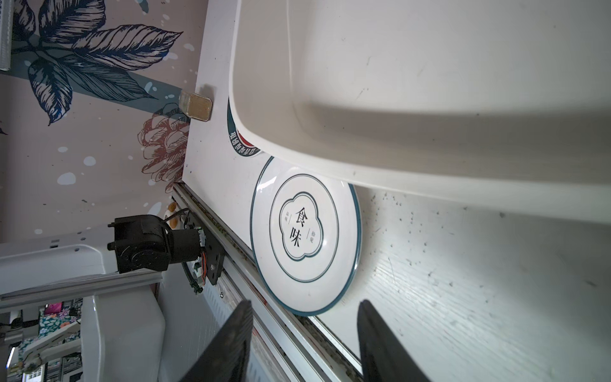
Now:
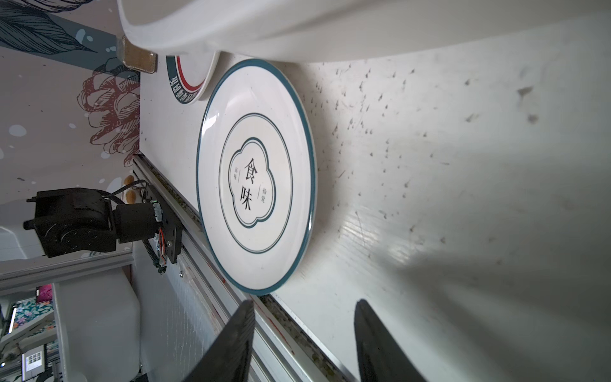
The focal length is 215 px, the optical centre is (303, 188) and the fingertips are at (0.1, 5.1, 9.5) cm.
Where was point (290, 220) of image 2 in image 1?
[336, 258]
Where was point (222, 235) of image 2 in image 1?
[271, 264]
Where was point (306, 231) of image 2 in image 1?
[352, 269]
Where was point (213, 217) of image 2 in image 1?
[263, 249]
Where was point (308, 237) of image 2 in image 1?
[354, 273]
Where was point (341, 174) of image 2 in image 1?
[378, 230]
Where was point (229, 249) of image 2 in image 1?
[277, 277]
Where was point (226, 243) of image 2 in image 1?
[275, 271]
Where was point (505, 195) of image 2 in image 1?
[489, 259]
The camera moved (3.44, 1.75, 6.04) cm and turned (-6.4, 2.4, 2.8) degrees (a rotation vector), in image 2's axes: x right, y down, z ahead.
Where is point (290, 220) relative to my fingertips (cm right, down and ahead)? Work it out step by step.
In image 1: (336, 258)
Lens distortion: small
With the camera's turn undone = (336, 258) rotated by (6.4, -2.4, -2.8) degrees = (329, 231)
Disparity in x = 329 - 290 = 39 px
Pixels from centre = 329 - 303 = 26 px
Depth = (focal length · move right - pixels from centre · move ahead) / disparity = (215 · 3.44 - 26 · 6.04) / 39 = (739.6 - 157.04) / 39 = 582.56 / 39 = 14.9 cm
Right of the camera = (x - centre x) · depth / focal length = (290 - 303) · 14.9 / 215 = -0.9 cm
Down from the camera = (y - centre y) · depth / focal length = (220 - 188) · 14.9 / 215 = 2.2 cm
From the fingertips = (right, down, depth) - fingertips = (-0.9, 2.2, 14.9) - (0.1, 5.1, 9.5) = (-1.0, -2.9, 5.4) cm
If I closed now, would that point be between the fingertips? no
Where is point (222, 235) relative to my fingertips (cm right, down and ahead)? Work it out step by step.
In image 1: (271, 264)
Lens distortion: small
With the camera's turn undone = (271, 264) rotated by (6.4, -2.4, -2.8) degrees = (266, 240)
Disparity in x = 266 - 222 = 44 px
Pixels from centre = 266 - 303 = -37 px
Depth = (focal length · move right - pixels from centre · move ahead) / disparity = (215 · 3.44 - (-37) · 6.04) / 44 = (739.6 - (-223.48)) / 44 = 963.08 / 44 = 21.9 cm
Right of the camera ≈ -8.3 cm
Down from the camera ≈ 4.4 cm
From the fingertips = (right, down, depth) - fingertips = (-8.3, 4.4, 21.9) - (0.1, 5.1, 9.5) = (-8.4, -0.7, 12.4) cm
If I closed now, would that point be between the fingertips? no
